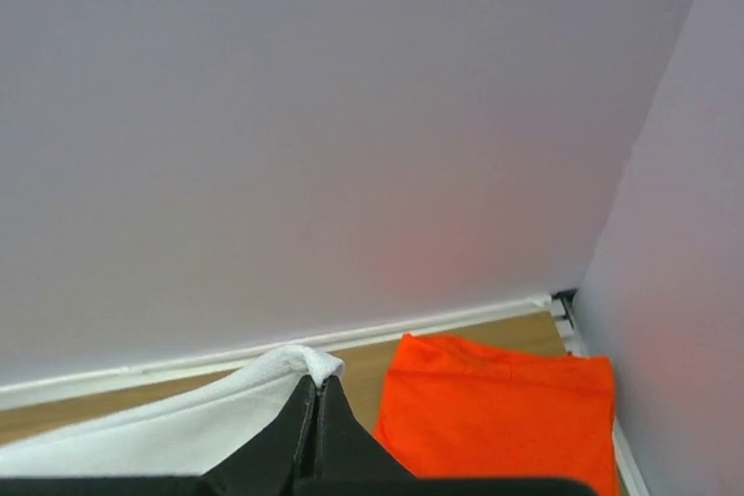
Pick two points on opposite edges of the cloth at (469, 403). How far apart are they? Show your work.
Real size ≈ 22.9 cm
Endpoints: (385, 376), (612, 450)
Apparent size = √((612 − 385)² + (450 − 376)²) = 239 px
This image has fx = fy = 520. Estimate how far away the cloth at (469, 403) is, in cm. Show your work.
Depth = focal length × real size / apparent size = 520 × 22.9 / 239 = 49.8 cm
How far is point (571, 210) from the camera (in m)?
0.505
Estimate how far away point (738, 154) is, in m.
0.331
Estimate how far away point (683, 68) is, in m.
0.368
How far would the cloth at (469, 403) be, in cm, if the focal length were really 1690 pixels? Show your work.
Depth = focal length × real size / apparent size = 1690 × 22.9 / 239 = 161.9 cm
